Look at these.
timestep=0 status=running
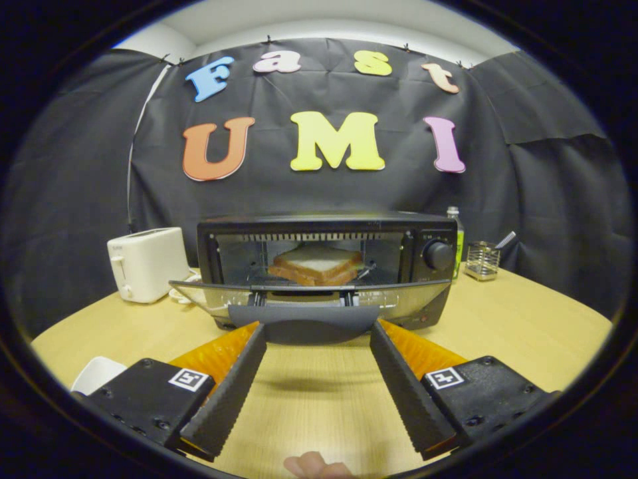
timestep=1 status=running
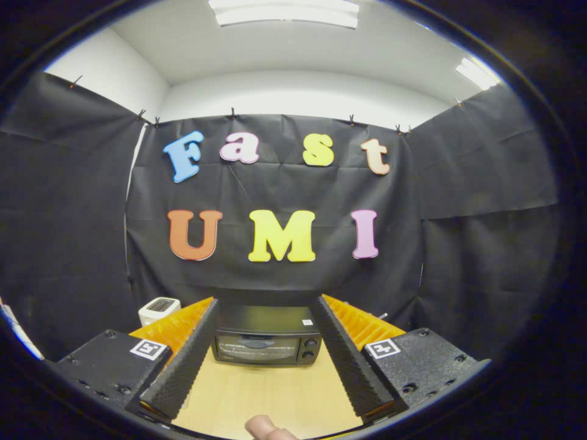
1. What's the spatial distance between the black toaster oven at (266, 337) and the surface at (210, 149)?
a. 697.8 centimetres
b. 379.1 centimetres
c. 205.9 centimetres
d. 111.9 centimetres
d. 111.9 centimetres
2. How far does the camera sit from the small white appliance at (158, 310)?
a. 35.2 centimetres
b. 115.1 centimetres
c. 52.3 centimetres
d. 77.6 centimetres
c. 52.3 centimetres
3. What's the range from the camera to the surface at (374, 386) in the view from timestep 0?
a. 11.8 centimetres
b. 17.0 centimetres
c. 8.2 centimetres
b. 17.0 centimetres
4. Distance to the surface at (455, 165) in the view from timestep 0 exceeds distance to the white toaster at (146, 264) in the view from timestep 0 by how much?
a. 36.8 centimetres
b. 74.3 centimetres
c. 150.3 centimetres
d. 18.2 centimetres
a. 36.8 centimetres
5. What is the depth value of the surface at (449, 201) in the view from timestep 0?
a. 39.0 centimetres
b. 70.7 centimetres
b. 70.7 centimetres
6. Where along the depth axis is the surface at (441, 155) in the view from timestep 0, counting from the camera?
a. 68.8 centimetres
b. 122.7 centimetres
a. 68.8 centimetres
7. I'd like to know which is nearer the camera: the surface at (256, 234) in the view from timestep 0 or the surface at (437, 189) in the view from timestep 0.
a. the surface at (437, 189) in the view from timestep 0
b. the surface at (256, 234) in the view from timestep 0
b. the surface at (256, 234) in the view from timestep 0
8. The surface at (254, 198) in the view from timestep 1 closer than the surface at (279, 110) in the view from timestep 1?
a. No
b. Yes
b. Yes
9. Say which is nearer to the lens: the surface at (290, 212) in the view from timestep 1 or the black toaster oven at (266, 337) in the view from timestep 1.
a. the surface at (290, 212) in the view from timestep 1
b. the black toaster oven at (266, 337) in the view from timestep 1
b. the black toaster oven at (266, 337) in the view from timestep 1
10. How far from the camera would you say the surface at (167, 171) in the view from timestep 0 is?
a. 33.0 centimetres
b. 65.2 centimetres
b. 65.2 centimetres
